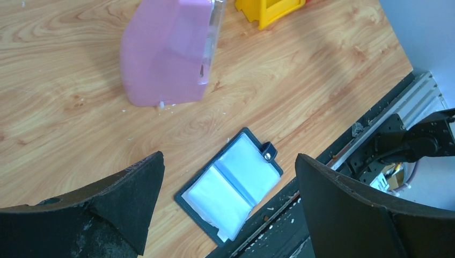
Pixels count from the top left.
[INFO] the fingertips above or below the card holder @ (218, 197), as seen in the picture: above
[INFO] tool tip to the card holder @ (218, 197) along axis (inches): 2.2
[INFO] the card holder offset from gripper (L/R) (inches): 0.7 left
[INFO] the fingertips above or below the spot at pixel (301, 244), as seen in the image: above
